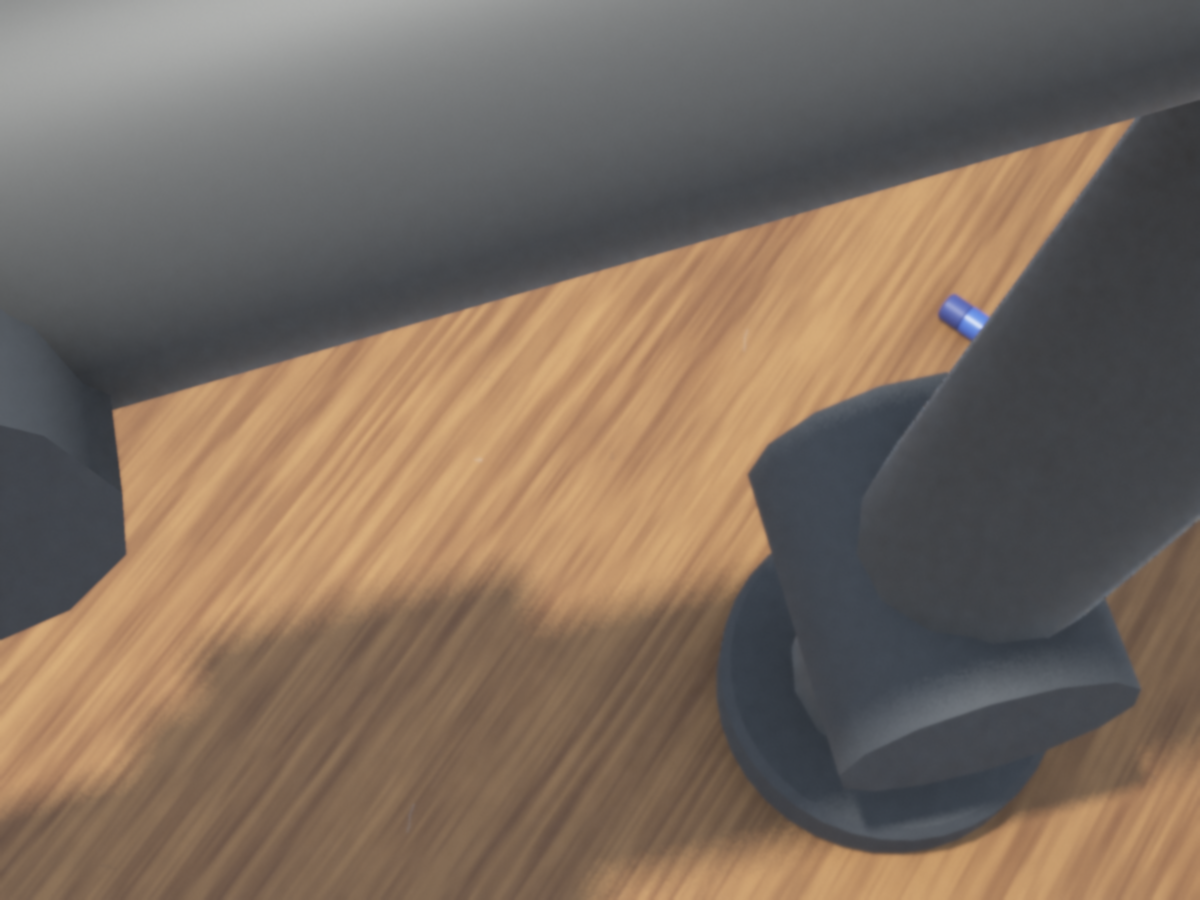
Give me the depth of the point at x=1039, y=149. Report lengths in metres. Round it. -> 0.83 m
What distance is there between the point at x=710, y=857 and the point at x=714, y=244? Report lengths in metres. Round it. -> 0.30 m
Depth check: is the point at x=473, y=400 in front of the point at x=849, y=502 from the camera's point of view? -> no
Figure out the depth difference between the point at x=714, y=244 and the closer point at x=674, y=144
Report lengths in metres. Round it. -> 0.57 m
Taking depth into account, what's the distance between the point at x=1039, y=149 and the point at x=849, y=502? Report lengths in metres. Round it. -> 0.36 m
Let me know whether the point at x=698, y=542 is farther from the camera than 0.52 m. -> yes
